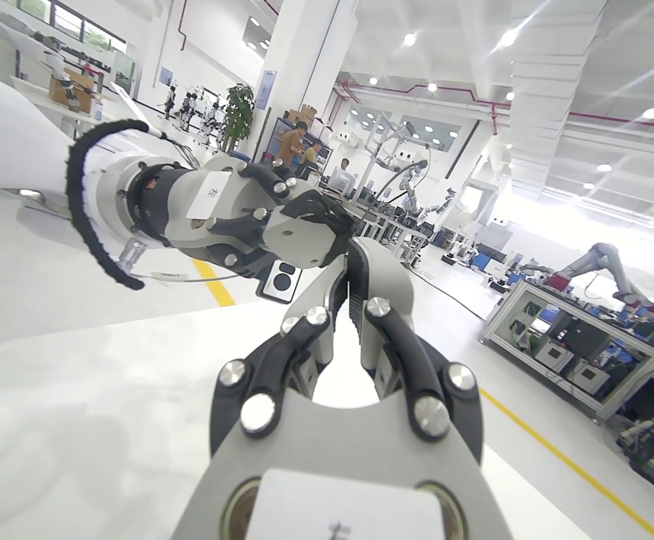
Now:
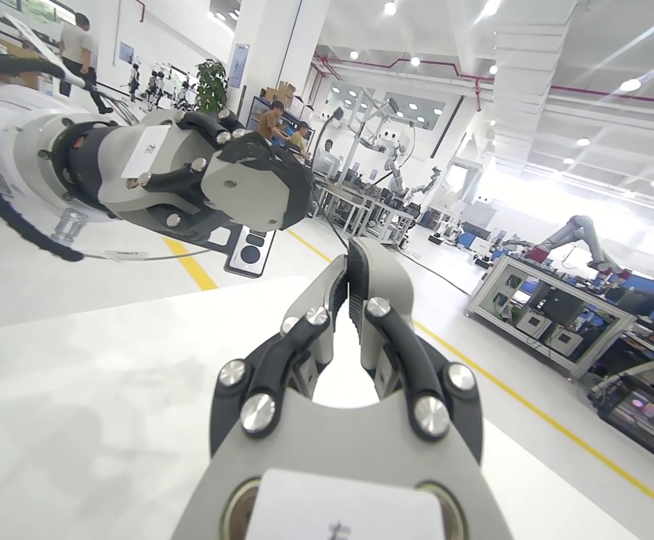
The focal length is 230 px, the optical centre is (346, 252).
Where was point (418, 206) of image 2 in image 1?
[431, 226]
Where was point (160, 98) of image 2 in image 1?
[192, 117]
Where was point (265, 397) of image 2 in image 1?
on the gripper
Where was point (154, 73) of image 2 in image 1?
[188, 95]
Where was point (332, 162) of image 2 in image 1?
[348, 180]
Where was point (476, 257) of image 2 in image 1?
[491, 281]
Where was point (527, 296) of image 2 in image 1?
[547, 325]
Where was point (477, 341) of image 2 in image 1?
[492, 371]
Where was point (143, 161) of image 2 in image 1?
[206, 203]
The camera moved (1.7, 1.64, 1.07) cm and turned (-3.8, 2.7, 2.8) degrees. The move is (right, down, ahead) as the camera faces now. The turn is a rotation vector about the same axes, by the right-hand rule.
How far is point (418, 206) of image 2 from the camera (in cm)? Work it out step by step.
In image 1: (431, 226)
Lens distortion: small
Without the rotation = (431, 226) rotated by (3.8, -2.7, -2.8) degrees = (418, 207)
Disparity in y = 207 − 206 = 1 px, too small to triangulate
Depth ≈ 460.0 cm
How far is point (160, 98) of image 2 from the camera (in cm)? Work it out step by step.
In image 1: (192, 117)
Lens distortion: small
Without the rotation = (192, 117) rotated by (3.8, -2.7, -2.8) degrees = (161, 99)
Disparity in x = 161 − 160 = 1 px, too small to triangulate
Depth ≈ 498.3 cm
